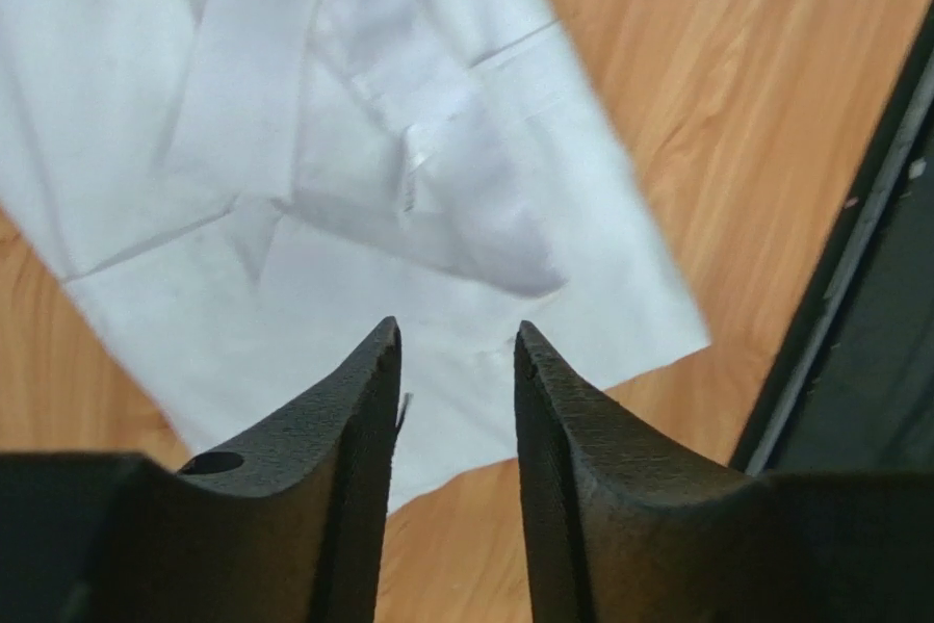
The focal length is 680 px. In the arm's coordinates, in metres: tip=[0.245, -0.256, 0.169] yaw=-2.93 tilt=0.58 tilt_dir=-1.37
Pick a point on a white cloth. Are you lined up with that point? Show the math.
White cloth: at (240, 70)
Spot straight below the gripper: (458, 208)
Error right in the picture: about -0.091 m
Error up in the picture: about 0.052 m
Picture right, in the arm's axes = (cos(yaw), sin(yaw)) = (cos(-2.93), sin(-2.93)) = (-0.978, -0.210)
Picture up, in the arm's axes = (-sin(yaw), cos(yaw)) = (0.210, -0.978)
Move = error right * picture right + error up * picture up = -0.091 * (-0.978, -0.210) + 0.052 * (0.210, -0.978) = (0.100, -0.032) m
Target = tip + move = (0.245, -0.256) + (0.100, -0.032) = (0.345, -0.288) m
Length of the move = sqrt(0.100^2 + (-0.032)^2) = 0.105 m
Lined up (within 0.02 m)? 0.105 >= 0.02, so no
